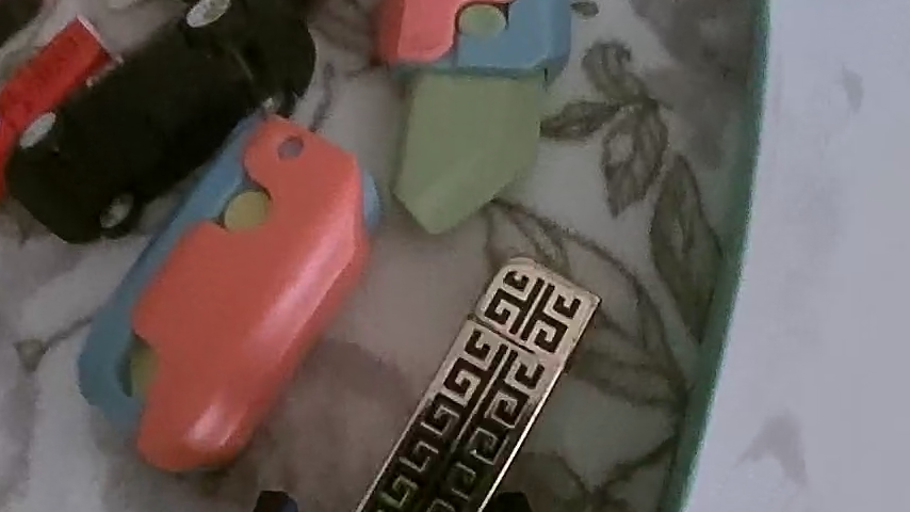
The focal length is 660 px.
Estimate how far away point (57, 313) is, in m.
0.145
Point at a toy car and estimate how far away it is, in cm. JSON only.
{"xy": [128, 137], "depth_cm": 12.8}
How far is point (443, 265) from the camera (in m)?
0.136
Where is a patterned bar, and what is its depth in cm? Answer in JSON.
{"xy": [477, 412], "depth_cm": 11.5}
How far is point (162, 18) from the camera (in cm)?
16.0
